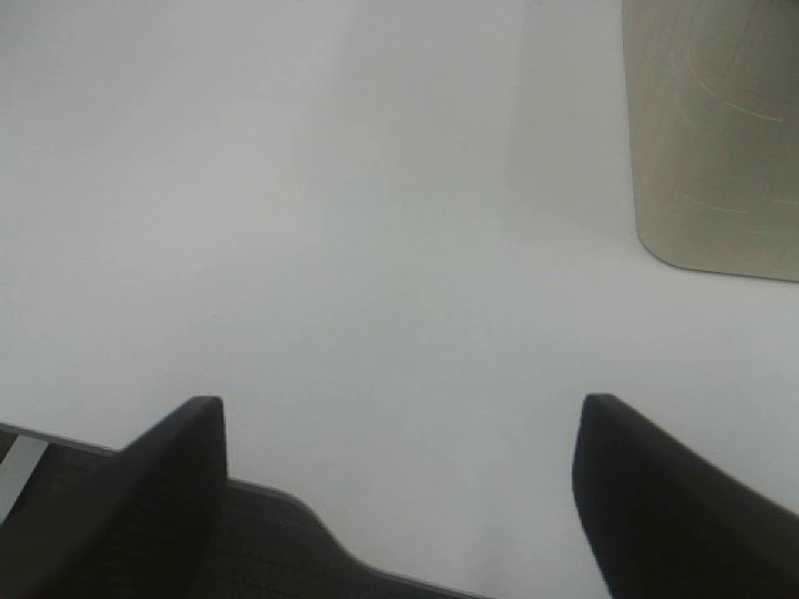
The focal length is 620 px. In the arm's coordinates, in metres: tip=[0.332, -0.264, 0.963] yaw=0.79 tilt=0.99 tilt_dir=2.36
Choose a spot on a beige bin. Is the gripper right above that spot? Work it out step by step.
Beige bin: at (712, 136)
Going straight down, the gripper lands: below the image
Gap right in the image ≈ 0.166 m
Gap up in the image ≈ 0.201 m
Image right, in the arm's axes = (cos(yaw), sin(yaw)) = (cos(0.79), sin(0.79)) = (0.704, 0.710)
Image up, in the arm's axes = (-sin(yaw), cos(yaw)) = (-0.710, 0.704)
Move = gap right × image right + gap up × image up = 0.166 × (0.704, 0.710) + 0.201 × (-0.710, 0.704) = (-0.026, 0.259) m
Target = tip + move = (0.332, -0.264) + (-0.026, 0.259) = (0.306, -0.005) m
Length of the move = √((-0.026)² + 0.259²) = 0.260 m
Lined up (within 0.02 m)? 0.260 ≥ 0.02, so no
